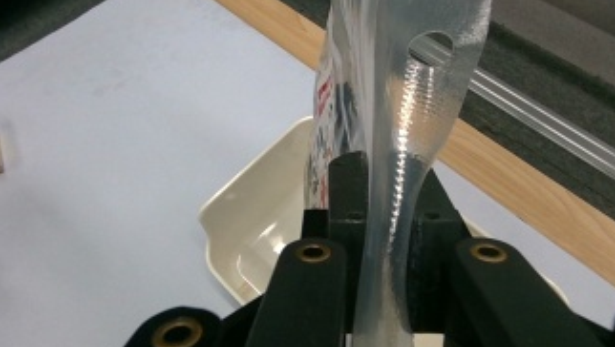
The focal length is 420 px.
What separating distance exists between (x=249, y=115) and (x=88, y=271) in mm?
207

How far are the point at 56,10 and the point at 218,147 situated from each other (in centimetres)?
139.8

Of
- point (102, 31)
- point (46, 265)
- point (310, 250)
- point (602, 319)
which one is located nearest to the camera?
point (310, 250)

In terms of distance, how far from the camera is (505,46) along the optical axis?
4.199 feet

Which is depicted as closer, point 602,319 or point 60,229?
point 602,319

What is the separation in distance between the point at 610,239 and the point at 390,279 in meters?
0.405

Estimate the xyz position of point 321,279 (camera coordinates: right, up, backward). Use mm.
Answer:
(2, -17, -66)

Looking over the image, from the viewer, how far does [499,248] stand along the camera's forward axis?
0.234ft

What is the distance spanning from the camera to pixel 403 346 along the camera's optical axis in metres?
0.081

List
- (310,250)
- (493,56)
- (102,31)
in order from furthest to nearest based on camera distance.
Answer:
(493,56) → (102,31) → (310,250)

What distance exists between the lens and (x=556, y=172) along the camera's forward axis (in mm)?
1073

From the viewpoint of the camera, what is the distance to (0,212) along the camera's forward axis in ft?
1.335

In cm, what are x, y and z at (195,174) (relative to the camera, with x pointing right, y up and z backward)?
(-10.8, -0.1, -41.4)

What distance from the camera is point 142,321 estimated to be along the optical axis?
0.353 meters

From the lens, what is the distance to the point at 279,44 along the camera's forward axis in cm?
51.6

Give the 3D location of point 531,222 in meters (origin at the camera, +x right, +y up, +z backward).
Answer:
(0.219, -0.048, -0.389)

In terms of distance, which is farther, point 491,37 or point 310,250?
point 491,37

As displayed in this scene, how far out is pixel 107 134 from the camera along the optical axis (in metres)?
0.442

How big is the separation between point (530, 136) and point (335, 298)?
124.1 centimetres

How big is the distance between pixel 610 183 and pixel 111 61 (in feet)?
3.881

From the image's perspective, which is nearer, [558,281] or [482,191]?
[558,281]

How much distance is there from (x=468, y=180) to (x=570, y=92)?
1024 mm

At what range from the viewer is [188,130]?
439 millimetres
